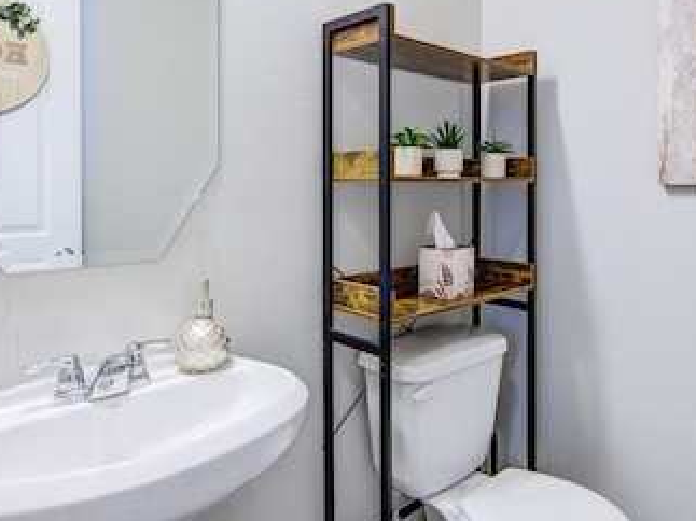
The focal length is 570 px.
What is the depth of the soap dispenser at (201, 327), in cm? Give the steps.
Edges: (201, 283), (227, 362)
Actual size ≈ 16.5 cm
Apparent size = √((227 - 201)² + (362 - 283)²) = 83 px
Depth = focal length × actual size / apparent size = 570 × 16.5 / 83 = 113.3 cm
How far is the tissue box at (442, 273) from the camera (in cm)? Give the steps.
Edges: (417, 273), (474, 273)
Actual size ≈ 14.7 cm
Apparent size = 474 - 417 = 57 px
Depth = focal length × actual size / apparent size = 570 × 14.7 / 57 = 147.0 cm
